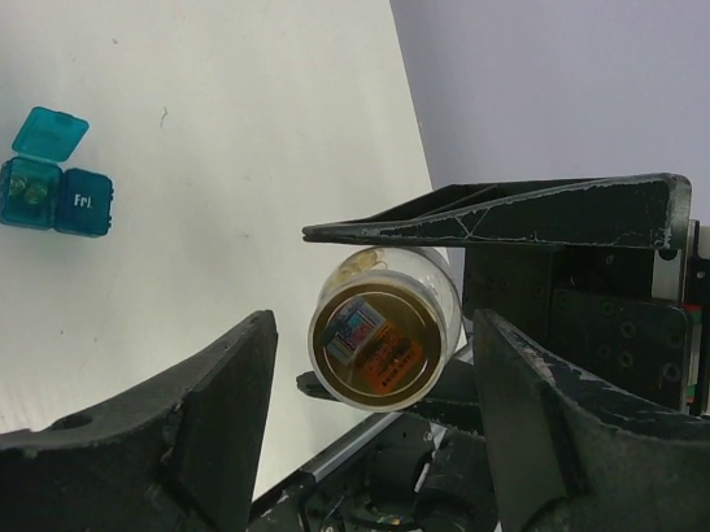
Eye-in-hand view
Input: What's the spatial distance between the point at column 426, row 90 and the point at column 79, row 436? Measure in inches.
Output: The distance of the point at column 426, row 90 from the point at column 79, row 436 is about 28.2 inches.
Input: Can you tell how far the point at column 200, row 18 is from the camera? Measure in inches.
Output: The distance between the camera and the point at column 200, row 18 comes out to 16.6 inches.
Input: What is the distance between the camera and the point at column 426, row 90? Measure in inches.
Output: By my estimate, the point at column 426, row 90 is 28.1 inches from the camera.
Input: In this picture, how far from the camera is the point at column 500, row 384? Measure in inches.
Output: In camera coordinates, the point at column 500, row 384 has a depth of 4.2 inches.
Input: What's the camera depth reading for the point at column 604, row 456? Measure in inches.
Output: The point at column 604, row 456 has a depth from the camera of 2.3 inches.
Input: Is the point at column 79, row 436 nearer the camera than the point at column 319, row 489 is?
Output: yep
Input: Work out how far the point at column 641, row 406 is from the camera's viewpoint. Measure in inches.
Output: The point at column 641, row 406 appears at a camera distance of 3.1 inches.
